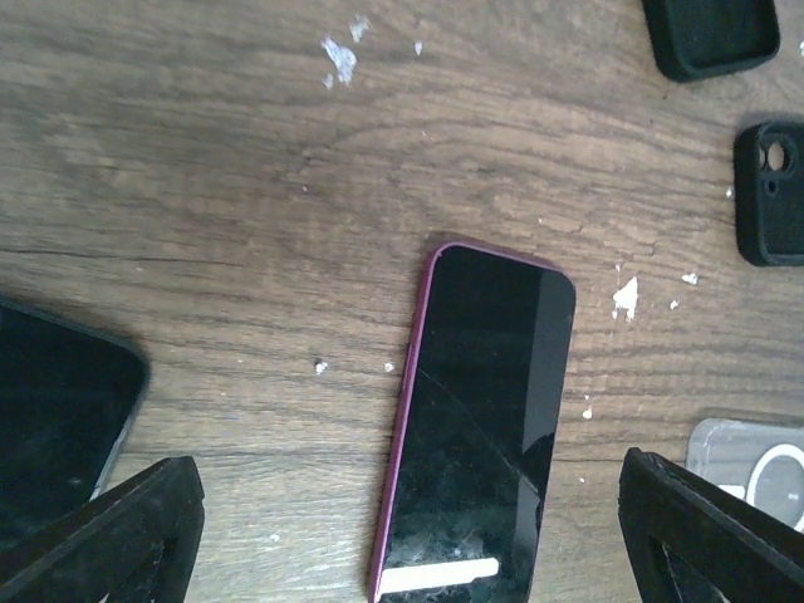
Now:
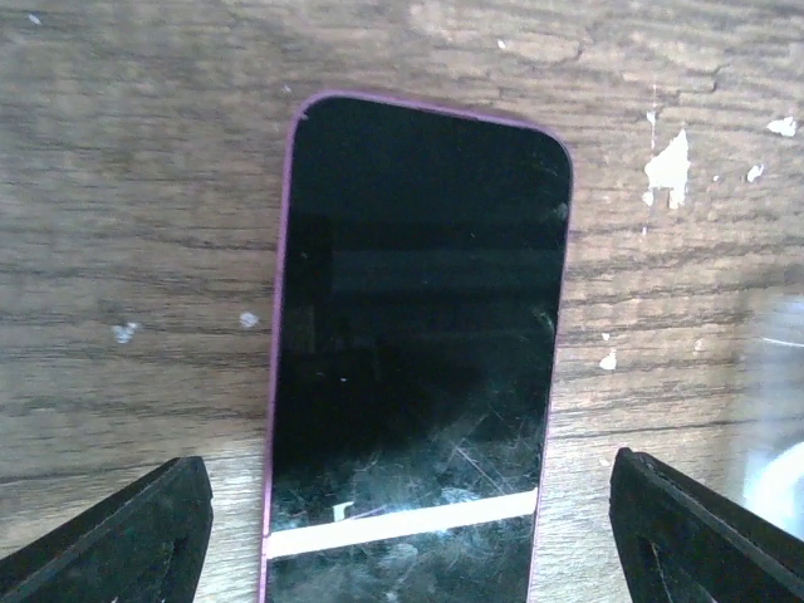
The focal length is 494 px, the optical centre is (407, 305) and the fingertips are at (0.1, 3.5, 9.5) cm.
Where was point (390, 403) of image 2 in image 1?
[468, 425]
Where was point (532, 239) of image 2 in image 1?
[552, 335]
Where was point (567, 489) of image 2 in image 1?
[559, 496]
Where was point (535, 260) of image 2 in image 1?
[554, 347]
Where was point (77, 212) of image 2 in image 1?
[307, 295]
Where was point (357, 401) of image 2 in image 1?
[450, 422]
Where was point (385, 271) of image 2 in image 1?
[471, 347]
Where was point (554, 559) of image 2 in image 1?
[549, 545]
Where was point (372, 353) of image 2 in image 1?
[460, 394]
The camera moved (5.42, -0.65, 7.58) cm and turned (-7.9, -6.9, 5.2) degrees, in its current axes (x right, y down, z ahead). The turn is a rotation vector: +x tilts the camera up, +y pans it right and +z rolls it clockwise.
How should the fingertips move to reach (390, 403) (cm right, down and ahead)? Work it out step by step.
In image 1: (468, 425)
Lens distortion: small
Corrected for the turn = (468, 425) rotated by (7.9, 6.9, -5.2) degrees = (535, 348)
Disparity in x = 535 − 390 = 145 px
Pixels from centre = 535 − 407 = 128 px
Depth = (focal length × move right − pixels from centre × move ahead) ÷ disparity = (494 × 5.42 − 128 × 7.58) ÷ 145 = (2677.48 − 970.24) ÷ 145 = 1707.24 ÷ 145 = 11.8 cm
Right of the camera = (x − centre x) × depth ÷ focal length = (390 − 407) × 11.8 ÷ 494 = -0.4 cm
Down from the camera = (y − centre y) × depth ÷ focal length = (403 − 305) × 11.8 ÷ 494 = 2.3 cm
Offset = (right, down, depth) − fingertips = (-0.4, 2.3, 11.8) − (0.1, 3.5, 9.5) = (-0.5, -1.2, 2.3) cm
Between the fingers? no
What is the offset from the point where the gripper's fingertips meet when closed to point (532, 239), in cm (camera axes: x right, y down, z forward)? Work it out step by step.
In image 1: (552, 335)
Lens distortion: small
Corrected for the turn = (552, 335) rotated by (7.9, 6.9, -5.2) degrees = (619, 250)
Disparity in x = 619 − 532 = 87 px
Pixels from centre = 619 − 407 = 212 px
Depth = (focal length × move right − pixels from centre × move ahead) ÷ disparity = (494 × 5.42 − 212 × 7.58) ÷ 87 = (2677.48 − 1606.96) ÷ 87 = 1070.52 ÷ 87 = 12.3 cm
Right of the camera = (x − centre x) × depth ÷ focal length = (532 − 407) × 12.3 ÷ 494 = 3.1 cm
Down from the camera = (y − centre y) × depth ÷ focal length = (239 − 305) × 12.3 ÷ 494 = -1.6 cm
Offset = (right, down, depth) − fingertips = (3.1, -1.6, 12.3) − (0.1, 3.5, 9.5) = (3.0, -5.1, 2.8) cm
Between the fingers? no
